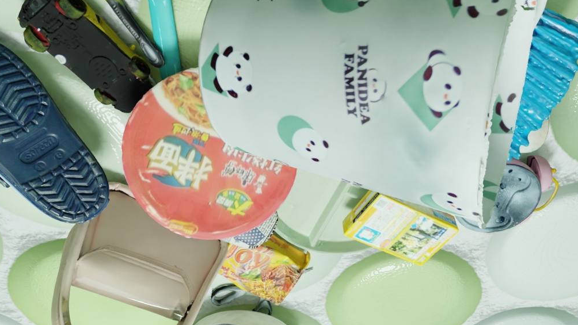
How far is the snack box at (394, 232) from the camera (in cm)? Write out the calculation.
Edge pixels: (352, 208), (444, 244)
Physical span ≈ 13.7 cm
Span in the image = √((444 - 352)² + (244 - 208)²) = 99 px
Focal length ≈ 530 px
Depth = focal length · physical span / span in the image = 530 · 13.7 / 99 = 73.3 cm
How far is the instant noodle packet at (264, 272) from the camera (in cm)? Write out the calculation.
Edge pixels: (229, 244), (296, 283)
Physical span ≈ 11.5 cm
Span in the image = √((296 - 229)² + (283 - 244)²) = 78 px
Depth = focal length · physical span / span in the image = 530 · 11.5 / 78 = 78.1 cm
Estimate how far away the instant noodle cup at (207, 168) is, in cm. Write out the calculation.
Edge pixels: (137, 103), (260, 225)
Physical span ≈ 20.1 cm
Span in the image = √((260 - 137)² + (225 - 103)²) = 173 px
Depth = focal length · physical span / span in the image = 530 · 20.1 / 173 = 61.6 cm
